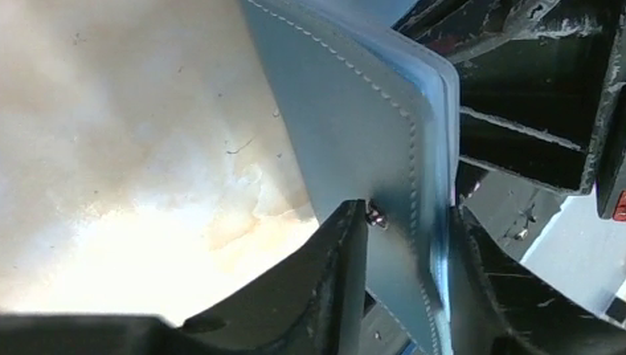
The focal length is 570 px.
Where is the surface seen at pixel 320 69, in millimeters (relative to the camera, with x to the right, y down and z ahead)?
(2, -25, 132)

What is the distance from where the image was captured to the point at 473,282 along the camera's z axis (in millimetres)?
90

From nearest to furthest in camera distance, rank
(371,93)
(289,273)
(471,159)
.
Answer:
(289,273), (371,93), (471,159)

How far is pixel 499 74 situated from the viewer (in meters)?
0.134

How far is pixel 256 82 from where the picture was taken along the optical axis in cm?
16.5

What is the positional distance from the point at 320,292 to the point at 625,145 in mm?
72

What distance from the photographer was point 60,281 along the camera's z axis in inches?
6.14

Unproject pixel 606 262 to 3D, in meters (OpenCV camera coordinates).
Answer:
(0.324, 0.095, 0.594)

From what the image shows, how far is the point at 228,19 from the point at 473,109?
6.7 centimetres

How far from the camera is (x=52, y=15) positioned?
0.405 feet

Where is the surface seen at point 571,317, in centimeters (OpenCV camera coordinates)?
(3.4, 1.9, 7.3)

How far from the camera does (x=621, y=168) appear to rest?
119 mm

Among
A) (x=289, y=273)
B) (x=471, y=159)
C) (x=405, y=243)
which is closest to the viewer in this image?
(x=289, y=273)

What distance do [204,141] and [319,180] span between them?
0.036 meters

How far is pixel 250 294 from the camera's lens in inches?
3.51

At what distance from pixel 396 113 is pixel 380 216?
39 millimetres

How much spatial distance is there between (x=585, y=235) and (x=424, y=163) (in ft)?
1.424

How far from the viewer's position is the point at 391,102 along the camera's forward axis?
11.4cm

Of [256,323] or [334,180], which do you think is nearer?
[256,323]

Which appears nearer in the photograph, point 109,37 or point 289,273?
point 289,273

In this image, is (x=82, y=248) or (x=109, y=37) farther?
(x=82, y=248)

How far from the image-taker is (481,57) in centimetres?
13.0

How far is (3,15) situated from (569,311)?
115mm
